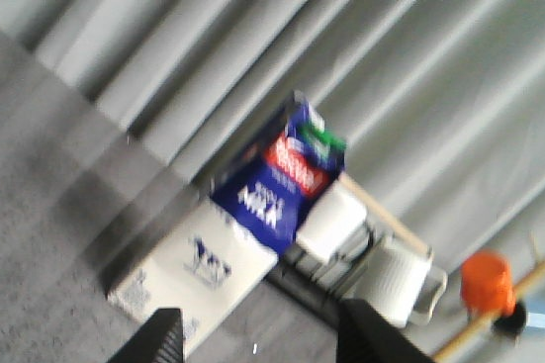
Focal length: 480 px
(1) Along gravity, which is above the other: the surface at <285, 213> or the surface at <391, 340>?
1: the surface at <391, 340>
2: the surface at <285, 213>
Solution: 1: the surface at <391, 340>
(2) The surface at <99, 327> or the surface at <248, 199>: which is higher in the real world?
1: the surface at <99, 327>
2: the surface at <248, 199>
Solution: 2: the surface at <248, 199>
